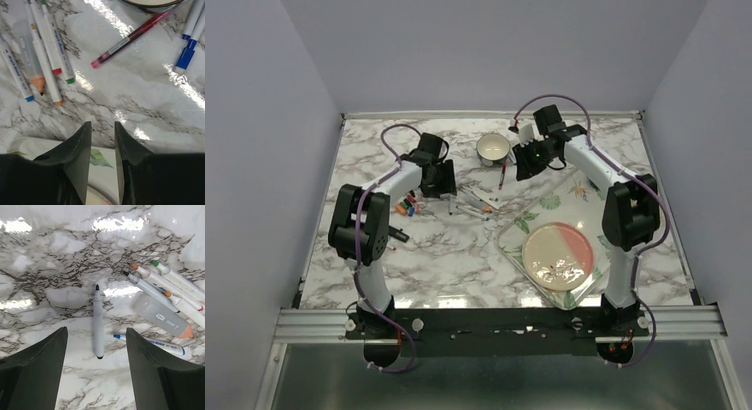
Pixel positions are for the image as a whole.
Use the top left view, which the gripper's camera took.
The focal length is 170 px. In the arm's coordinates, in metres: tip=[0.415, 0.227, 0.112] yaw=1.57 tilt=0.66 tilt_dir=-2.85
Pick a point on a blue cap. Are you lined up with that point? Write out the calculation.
Blue cap: pixel (186, 55)
Spot straight below the gripper: (119, 102)
Gap right in the picture ~ 0.080 m
Gap up in the picture ~ 0.061 m
Picture right, in the arm's axes = (cos(yaw), sin(yaw)) = (cos(1.57), sin(1.57)) = (0.001, 1.000)
Picture up, in the arm's axes = (-sin(yaw), cos(yaw)) = (-1.000, 0.001)
Move = gap right * picture right + gap up * picture up = 0.080 * (0.001, 1.000) + 0.061 * (-1.000, 0.001) = (-0.061, 0.080) m
New position = tip + move = (0.415, 0.227) + (-0.061, 0.080) = (0.354, 0.307) m
Length of the move = sqrt((-0.061)**2 + 0.080**2) = 0.101 m
Lined up (within 0.02 m)? 0.101 >= 0.02, so no
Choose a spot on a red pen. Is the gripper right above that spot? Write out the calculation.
Red pen: pixel (129, 38)
Spot straight below the gripper: (119, 102)
Gap right in the picture ~ 0.015 m
Gap up in the picture ~ 0.082 m
Picture right, in the arm's axes = (cos(yaw), sin(yaw)) = (cos(1.57), sin(1.57)) = (0.001, 1.000)
Picture up, in the arm's axes = (-sin(yaw), cos(yaw)) = (-1.000, 0.001)
Move = gap right * picture right + gap up * picture up = 0.015 * (0.001, 1.000) + 0.082 * (-1.000, 0.001) = (-0.082, 0.015) m
New position = tip + move = (0.415, 0.227) + (-0.082, 0.015) = (0.333, 0.242) m
Length of the move = sqrt((-0.082)**2 + 0.015**2) = 0.083 m
Lined up (within 0.02 m)? 0.083 >= 0.02, so no
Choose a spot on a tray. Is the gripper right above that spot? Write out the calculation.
Tray: pixel (27, 143)
Spot straight below the gripper: (119, 102)
Gap right in the picture ~ -0.159 m
Gap up in the picture ~ -0.080 m
Picture right, in the arm's axes = (cos(yaw), sin(yaw)) = (cos(1.57), sin(1.57)) = (0.001, 1.000)
Picture up, in the arm's axes = (-sin(yaw), cos(yaw)) = (-1.000, 0.001)
Move = gap right * picture right + gap up * picture up = -0.159 * (0.001, 1.000) + (-0.080) * (-1.000, 0.001) = (0.080, -0.159) m
New position = tip + move = (0.415, 0.227) + (0.080, -0.159) = (0.495, 0.068) m
Length of the move = sqrt(0.080**2 + (-0.159)**2) = 0.178 m
Lined up (within 0.02 m)? 0.178 >= 0.02, so no
